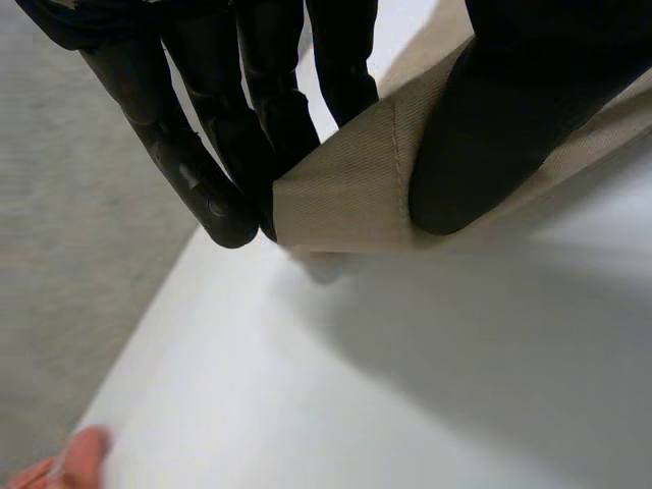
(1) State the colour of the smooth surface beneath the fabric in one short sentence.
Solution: The smooth surface is white.
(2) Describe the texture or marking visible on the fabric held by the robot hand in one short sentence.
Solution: The fabric has a fine diagonal weave with a stitched seam running across it.
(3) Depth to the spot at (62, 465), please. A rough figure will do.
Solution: Around 326 mm
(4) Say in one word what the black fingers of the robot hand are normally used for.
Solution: Gripping
